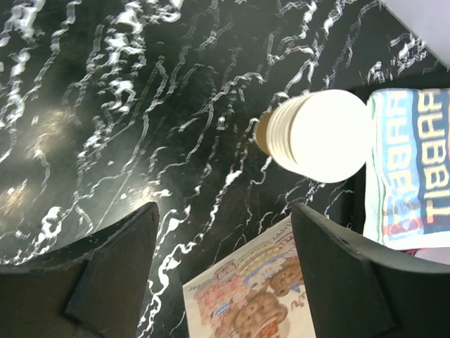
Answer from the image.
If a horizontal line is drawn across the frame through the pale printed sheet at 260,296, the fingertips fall above it.
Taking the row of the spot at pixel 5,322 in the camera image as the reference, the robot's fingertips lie above it.
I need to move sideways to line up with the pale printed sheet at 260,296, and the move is 0.04 m to the right.
